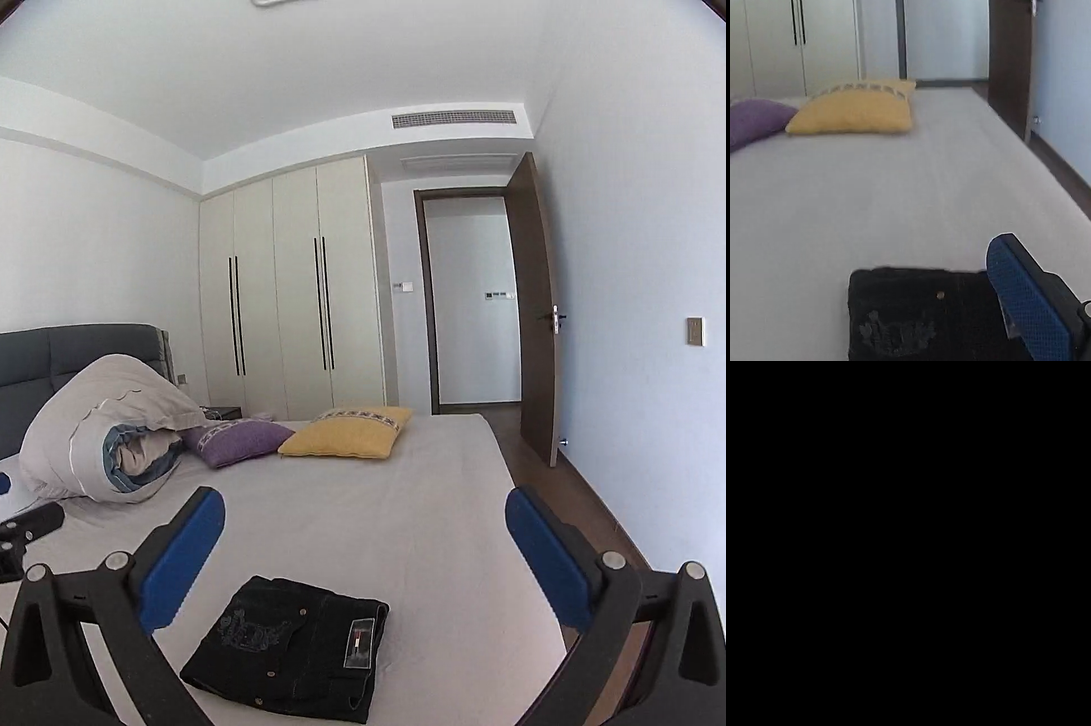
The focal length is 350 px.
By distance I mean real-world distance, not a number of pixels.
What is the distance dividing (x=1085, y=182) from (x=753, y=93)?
252.5cm

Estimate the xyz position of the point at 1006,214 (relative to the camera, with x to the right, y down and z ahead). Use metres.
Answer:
(0.219, 0.081, 0.782)

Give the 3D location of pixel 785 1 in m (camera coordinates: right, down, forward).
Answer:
(-0.929, -1.379, 2.324)

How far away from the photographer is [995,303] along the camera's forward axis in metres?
0.49

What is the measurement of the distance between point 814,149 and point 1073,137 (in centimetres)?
178.1

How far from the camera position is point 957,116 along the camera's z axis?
1.43m

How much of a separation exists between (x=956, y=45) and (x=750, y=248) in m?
3.46

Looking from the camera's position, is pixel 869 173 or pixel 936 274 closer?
pixel 936 274

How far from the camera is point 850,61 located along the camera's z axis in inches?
103.37

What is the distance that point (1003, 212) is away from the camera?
79.2 centimetres

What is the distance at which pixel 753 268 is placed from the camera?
601 millimetres

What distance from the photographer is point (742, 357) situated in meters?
0.42

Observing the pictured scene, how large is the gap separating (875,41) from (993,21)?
1.19 meters

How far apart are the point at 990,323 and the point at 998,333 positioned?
23 mm

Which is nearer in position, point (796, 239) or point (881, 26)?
point (796, 239)

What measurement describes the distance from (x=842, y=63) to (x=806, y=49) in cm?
30.8

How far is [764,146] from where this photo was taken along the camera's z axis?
1.13 metres

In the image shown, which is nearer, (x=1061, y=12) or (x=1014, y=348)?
(x=1014, y=348)

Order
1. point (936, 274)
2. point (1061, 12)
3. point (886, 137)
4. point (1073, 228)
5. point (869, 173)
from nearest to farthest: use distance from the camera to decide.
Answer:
point (936, 274), point (1073, 228), point (869, 173), point (886, 137), point (1061, 12)

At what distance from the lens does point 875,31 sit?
3.09 m

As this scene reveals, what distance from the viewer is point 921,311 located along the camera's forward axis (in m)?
0.50

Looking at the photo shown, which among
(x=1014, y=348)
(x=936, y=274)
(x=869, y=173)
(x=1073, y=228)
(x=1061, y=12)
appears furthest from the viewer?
(x=1061, y=12)

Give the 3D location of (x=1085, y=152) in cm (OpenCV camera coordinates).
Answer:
(112.6, -15.1, 204.6)
